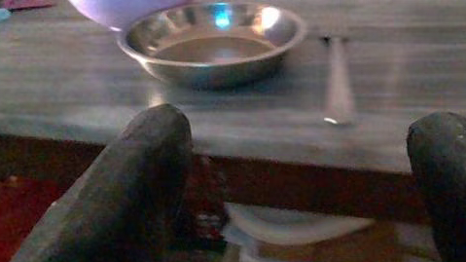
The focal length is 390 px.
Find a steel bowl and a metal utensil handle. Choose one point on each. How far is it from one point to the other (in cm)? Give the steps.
Steel bowl: at (203, 45), depth: about 34.2 cm
Metal utensil handle: at (340, 103), depth: about 28.1 cm
Difference in the image plane: about 11.9 cm
Depth difference = 34.2 - 28.1 = 6.1 cm
Distance = sqrt(difference in the image plane^2 + depth difference^2) = sqrt(11.9^2 + 6.1^2) = 13.4 cm
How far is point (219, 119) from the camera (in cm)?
26.5
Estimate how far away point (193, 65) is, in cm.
25.9
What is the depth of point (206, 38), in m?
0.351
